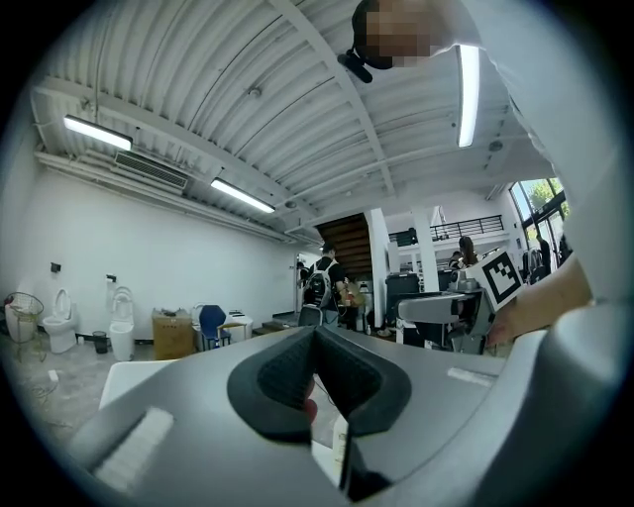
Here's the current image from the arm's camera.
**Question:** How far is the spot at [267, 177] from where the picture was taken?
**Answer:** 2.25 m

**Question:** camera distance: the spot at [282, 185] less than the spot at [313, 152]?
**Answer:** no

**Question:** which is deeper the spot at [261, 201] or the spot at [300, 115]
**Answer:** the spot at [261, 201]

